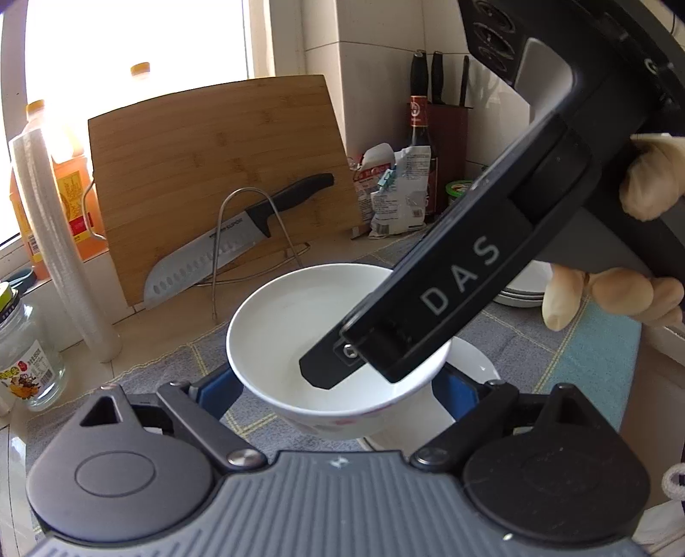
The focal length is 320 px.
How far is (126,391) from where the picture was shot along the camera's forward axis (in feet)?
0.926

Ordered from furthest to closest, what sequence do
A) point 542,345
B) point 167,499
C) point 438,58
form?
point 438,58 → point 542,345 → point 167,499

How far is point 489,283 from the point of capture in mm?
61

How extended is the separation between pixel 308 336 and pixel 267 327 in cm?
2.7

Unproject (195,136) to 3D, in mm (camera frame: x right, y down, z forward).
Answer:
(-184, -193, 346)

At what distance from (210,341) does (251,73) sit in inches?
20.99

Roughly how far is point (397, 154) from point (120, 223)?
43.6 cm

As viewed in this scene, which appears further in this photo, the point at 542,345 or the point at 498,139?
the point at 498,139

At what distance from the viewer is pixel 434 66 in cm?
52.7

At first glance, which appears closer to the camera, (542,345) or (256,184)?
(542,345)

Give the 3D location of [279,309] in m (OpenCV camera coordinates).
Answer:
(-0.034, 0.012, 0.181)

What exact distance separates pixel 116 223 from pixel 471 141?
0.667 meters

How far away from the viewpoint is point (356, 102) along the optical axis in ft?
1.705

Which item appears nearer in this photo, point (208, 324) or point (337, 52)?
point (208, 324)

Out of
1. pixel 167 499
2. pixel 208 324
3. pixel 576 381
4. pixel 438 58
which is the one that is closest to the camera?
pixel 167 499

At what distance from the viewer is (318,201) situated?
1.443 ft

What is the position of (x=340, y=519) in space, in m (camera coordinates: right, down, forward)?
(0.000, 0.038, 0.043)

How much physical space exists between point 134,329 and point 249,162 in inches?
11.07

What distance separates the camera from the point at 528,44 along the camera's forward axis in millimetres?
71

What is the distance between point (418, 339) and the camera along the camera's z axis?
0.068m

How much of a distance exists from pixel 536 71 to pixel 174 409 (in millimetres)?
168

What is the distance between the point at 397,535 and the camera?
0.038m

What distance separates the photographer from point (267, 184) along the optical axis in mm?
401
